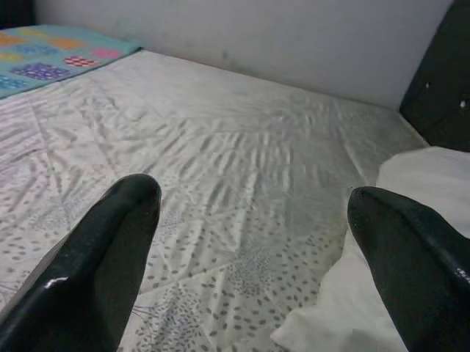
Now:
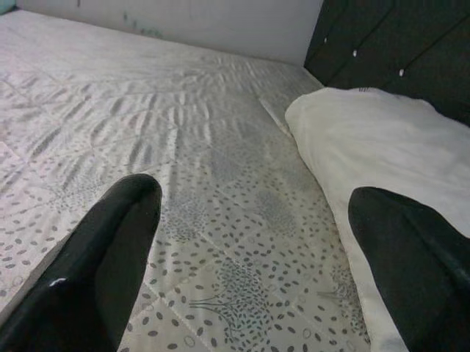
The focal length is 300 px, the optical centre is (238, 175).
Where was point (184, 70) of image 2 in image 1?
[272, 109]
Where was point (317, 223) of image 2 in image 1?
hidden
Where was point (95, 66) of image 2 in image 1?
[193, 102]
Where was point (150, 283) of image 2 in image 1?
[210, 335]
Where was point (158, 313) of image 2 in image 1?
out of view
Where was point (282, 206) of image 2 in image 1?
hidden
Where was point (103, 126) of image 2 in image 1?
[191, 163]
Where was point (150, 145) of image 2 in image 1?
[230, 187]
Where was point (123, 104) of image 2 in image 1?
[211, 142]
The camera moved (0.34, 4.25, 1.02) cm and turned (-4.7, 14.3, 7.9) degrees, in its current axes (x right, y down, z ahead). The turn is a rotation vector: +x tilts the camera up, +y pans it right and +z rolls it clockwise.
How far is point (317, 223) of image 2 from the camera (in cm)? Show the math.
In image 1: hidden, so can't triangulate
Depth ≈ 47.0 cm
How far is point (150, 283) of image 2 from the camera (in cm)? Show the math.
In image 1: (210, 335)
Lens distortion: small
Corrected for the turn = (210, 335) rotated by (4.7, -14.3, -7.9) degrees = (155, 319)
Parallax in y = 319 - 283 = 36 px
Pixels from centre = 319 - 175 = 144 px
Depth = (focal length * move down - pixels from centre * move ahead) / parallax = (300 * 4.25 - 144 * 1.02) / 36 = (1275 - 146.88) / 36 = 1128.12 / 36 = 31.3 cm
